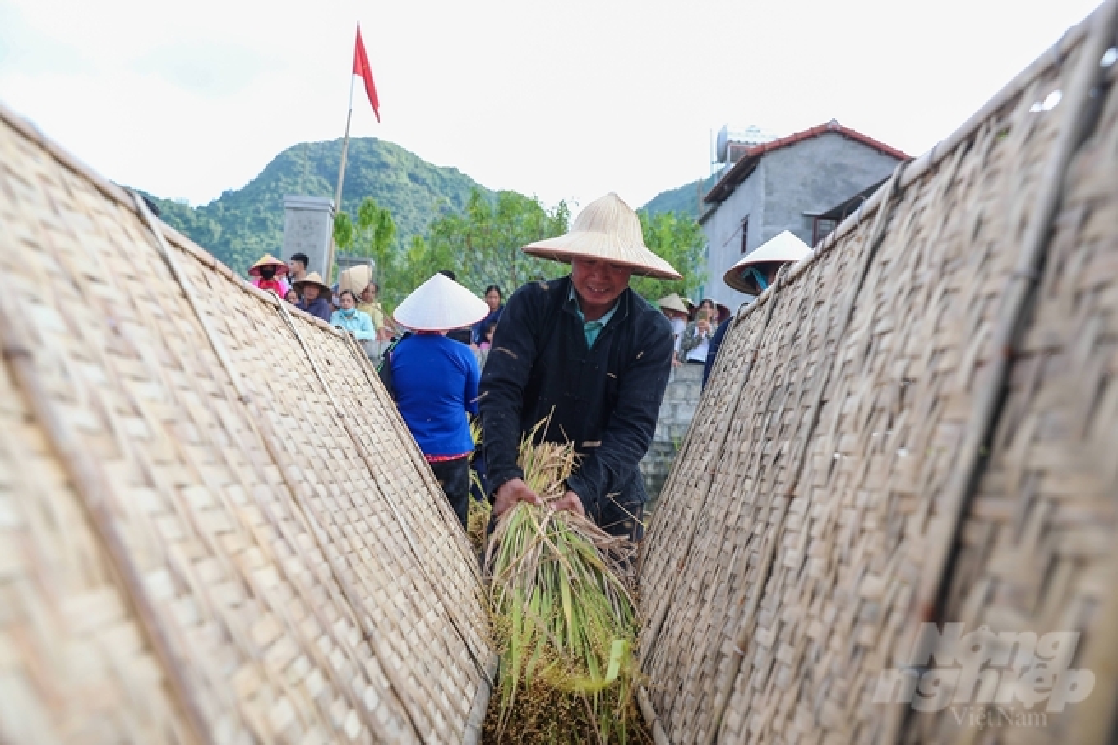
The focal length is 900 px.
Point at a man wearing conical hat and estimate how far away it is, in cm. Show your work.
Position in the image: (582, 369)
Edges: (566, 507), (602, 198)
Size in the image = sqrt((602 - 566)^2 + (507 - 198)^2) = 311 px
Physical size ≈ 91.9 cm
Distance = focal length * physical size / size in the image = 900 * 91.9 / 311 = 265.9 cm
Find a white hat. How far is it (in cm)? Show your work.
Position in the image: (605, 240)
Edges: (528, 244), (681, 275)
Size in the image = sqrt((681 - 528)^2 + (275 - 244)^2) = 156 px
Physical size ≈ 46.0 cm
Distance = focal length * physical size / size in the image = 900 * 46.0 / 156 = 265.4 cm
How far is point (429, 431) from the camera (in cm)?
362.1
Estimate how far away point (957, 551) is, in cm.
111.3
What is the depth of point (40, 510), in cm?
103.0
